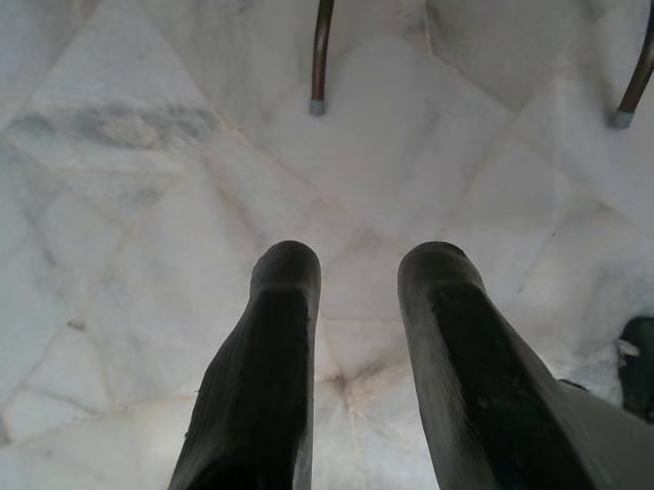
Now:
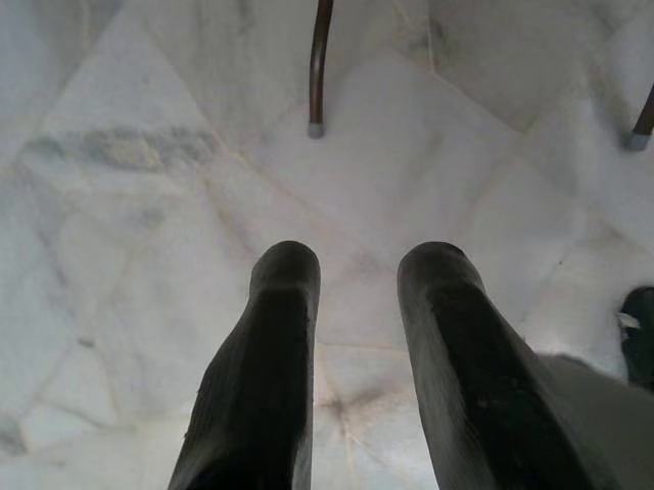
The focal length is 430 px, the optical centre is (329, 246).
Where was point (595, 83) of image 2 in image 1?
[582, 66]
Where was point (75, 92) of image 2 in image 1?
[65, 69]
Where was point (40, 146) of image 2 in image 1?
[27, 123]
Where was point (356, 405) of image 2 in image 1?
[359, 379]
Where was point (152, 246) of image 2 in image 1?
[149, 225]
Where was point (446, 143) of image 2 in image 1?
[444, 121]
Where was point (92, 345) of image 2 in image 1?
[83, 328]
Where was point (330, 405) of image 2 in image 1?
[334, 380]
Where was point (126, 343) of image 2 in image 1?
[120, 325]
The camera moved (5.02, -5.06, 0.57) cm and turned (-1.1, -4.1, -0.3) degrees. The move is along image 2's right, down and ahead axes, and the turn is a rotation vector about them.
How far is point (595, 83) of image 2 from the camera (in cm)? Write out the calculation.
In image 1: (582, 66)
Lens distortion: small
Corrected for the turn = (582, 66) rotated by (1.1, 4.1, 0.3) degrees = (629, 49)
Shift in x = 629 − 595 = 34 px
Pixels from centre = 629 − 329 = 300 px
Depth = (focal length × move right − pixels from centre × move ahead) ÷ shift = (430 × 5.02 − 300 × 0.57) ÷ 34 = (2158.6 − 171) ÷ 34 = 1987.6 ÷ 34 = 58.5 cm
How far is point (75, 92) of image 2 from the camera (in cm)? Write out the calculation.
In image 1: (65, 69)
Lens distortion: small
Corrected for the turn = (65, 69) rotated by (1.1, 4.1, 0.3) degrees = (105, 65)
Shift in x = 105 − 75 = 30 px
Pixels from centre = 105 − 329 = -224 px
Depth = (focal length × move right − pixels from centre × move ahead) ÷ shift = (430 × 5.02 − (-224) × 0.57) ÷ 30 = (2158.6 − (-127.68)) ÷ 30 = 2286.28 ÷ 30 = 76.2 cm
